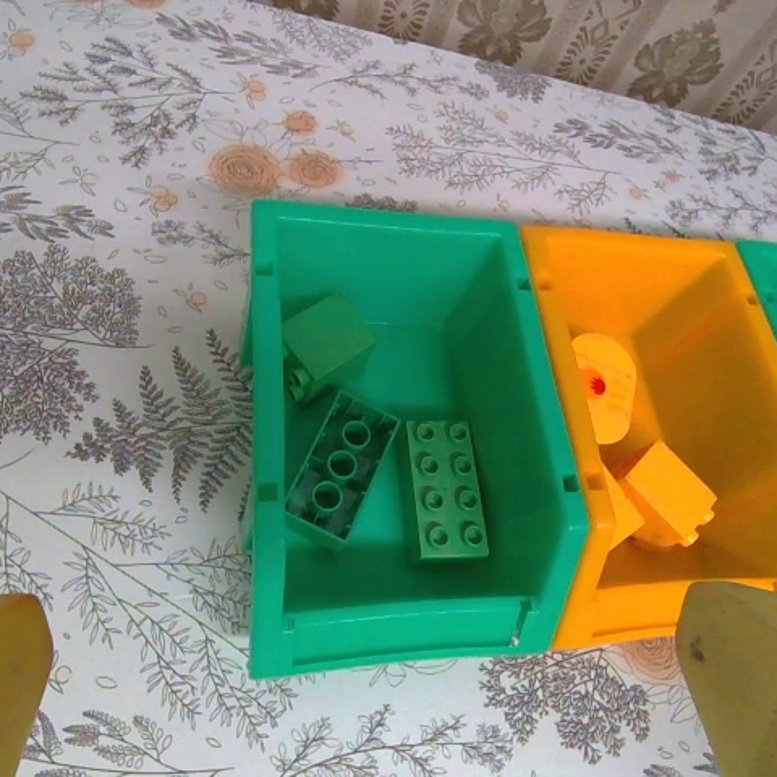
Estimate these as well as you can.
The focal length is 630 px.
- Imagine wiping the image blank with a sideways stroke beginning at the left border. Does the yellow brick located at x=674, y=502 vanish ahead of the centre point?
- no
- If the yellow brick located at x=674, y=502 tows the green brick located at x=356, y=433 behind it, which way is the pair heading in the image, right or left?
- right
